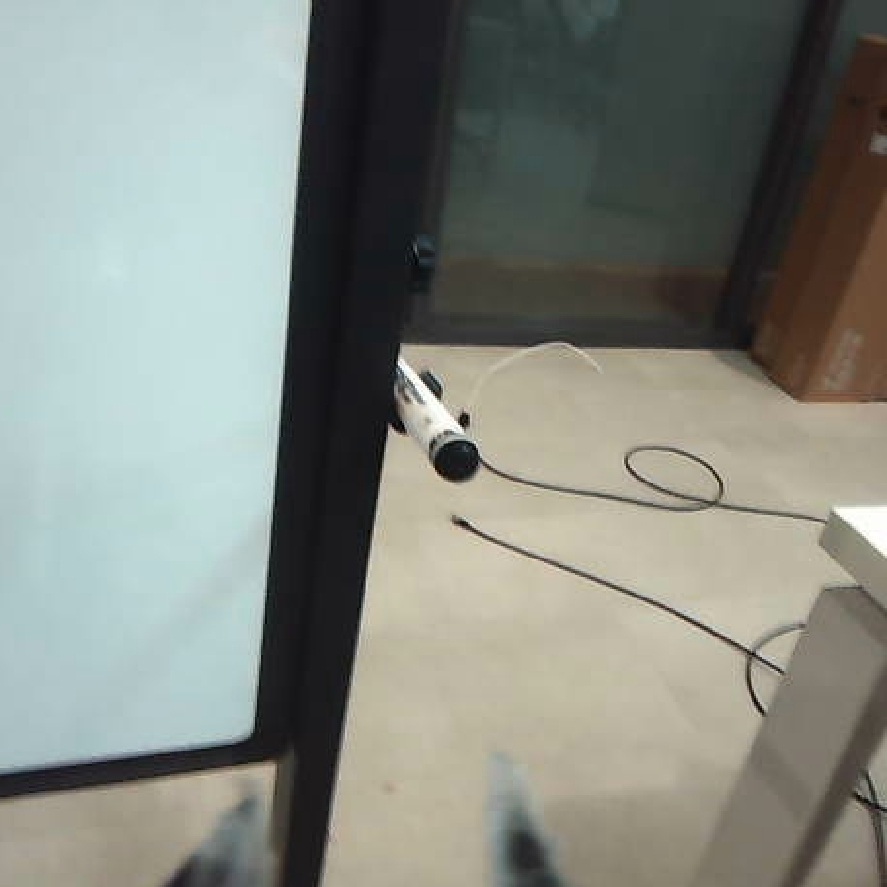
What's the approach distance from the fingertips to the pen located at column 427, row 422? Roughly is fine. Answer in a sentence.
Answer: Looking down the gripper's axis, the fingertips are behind the pen located at column 427, row 422 by 195 millimeters.
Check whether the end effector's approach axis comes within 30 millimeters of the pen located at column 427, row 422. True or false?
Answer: false
